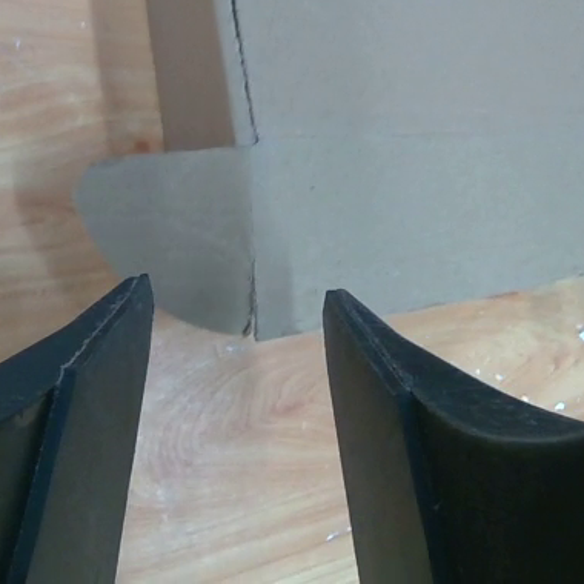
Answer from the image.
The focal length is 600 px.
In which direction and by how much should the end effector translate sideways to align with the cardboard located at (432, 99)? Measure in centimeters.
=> right by 6.8 centimeters
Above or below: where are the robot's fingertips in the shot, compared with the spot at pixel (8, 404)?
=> above
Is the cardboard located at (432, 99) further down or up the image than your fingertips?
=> up
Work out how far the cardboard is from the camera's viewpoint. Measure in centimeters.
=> 21.3 centimeters
